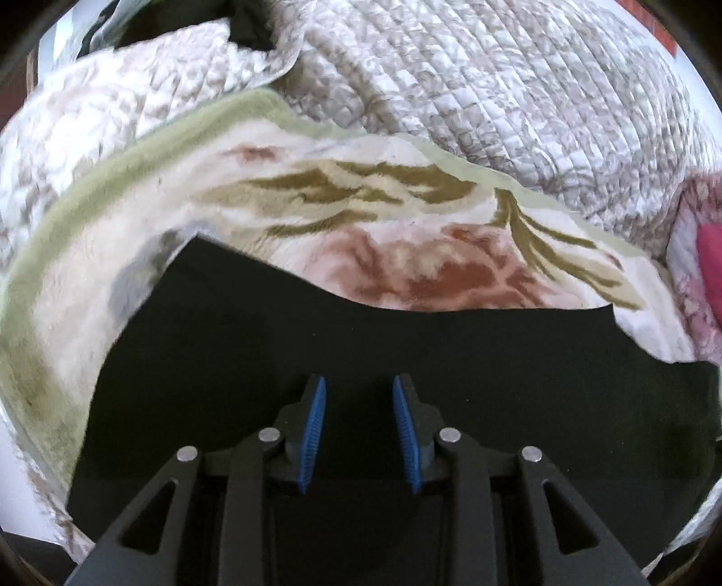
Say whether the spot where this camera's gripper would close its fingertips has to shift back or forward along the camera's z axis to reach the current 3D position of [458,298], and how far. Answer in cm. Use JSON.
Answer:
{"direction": "forward", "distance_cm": 4.8}

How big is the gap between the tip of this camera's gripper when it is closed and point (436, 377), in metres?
0.04

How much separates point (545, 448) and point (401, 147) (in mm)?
309

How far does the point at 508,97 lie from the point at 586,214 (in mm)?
252

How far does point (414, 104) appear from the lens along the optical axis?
322 mm

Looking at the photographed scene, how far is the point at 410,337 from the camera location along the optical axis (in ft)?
0.47

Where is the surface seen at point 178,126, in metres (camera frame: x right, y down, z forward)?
(-0.170, -0.174, 0.180)

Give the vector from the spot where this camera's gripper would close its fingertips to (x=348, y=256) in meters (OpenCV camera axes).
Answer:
(-0.005, -0.070, 0.050)

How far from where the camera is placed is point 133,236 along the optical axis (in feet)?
0.48

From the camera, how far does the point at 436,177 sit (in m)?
0.29

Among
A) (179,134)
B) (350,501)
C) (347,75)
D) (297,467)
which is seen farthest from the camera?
(347,75)

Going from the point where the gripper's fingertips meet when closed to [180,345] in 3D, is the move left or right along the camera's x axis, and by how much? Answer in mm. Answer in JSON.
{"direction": "left", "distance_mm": 73}

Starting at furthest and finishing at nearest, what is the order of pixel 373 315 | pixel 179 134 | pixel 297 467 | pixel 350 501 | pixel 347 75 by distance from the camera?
pixel 347 75 → pixel 179 134 → pixel 373 315 → pixel 350 501 → pixel 297 467

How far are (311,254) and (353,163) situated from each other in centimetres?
12.3

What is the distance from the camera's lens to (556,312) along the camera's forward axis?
162 millimetres

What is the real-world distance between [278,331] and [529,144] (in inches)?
17.64

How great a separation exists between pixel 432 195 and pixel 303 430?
26.6 cm

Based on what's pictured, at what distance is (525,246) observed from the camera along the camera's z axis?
0.25 m

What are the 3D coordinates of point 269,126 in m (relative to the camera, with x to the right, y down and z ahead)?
(-0.107, -0.223, 0.273)

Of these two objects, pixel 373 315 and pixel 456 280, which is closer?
pixel 373 315

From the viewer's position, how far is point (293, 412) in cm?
8.9

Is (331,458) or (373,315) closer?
(331,458)

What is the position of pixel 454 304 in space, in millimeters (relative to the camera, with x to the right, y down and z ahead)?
(64, -3, 176)

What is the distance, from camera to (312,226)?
0.18 m

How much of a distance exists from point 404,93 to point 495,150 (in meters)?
0.16

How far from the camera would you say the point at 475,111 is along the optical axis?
30.6cm
